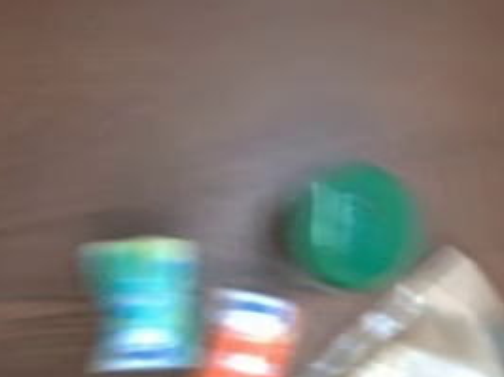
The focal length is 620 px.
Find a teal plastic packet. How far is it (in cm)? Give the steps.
Pixel: (137, 269)
Opposite edges: (136, 237), (142, 368)
Size in pixels = sqrt((142 - 136)**2 + (368 - 237)**2) = 131 px
Physical size ~ 7.4 cm
Distance from the camera = focal length * physical size / size in pixels = 620 * 7.4 / 131 = 35.0 cm
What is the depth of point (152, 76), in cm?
39.4
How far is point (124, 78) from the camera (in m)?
0.390
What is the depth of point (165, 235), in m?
0.385
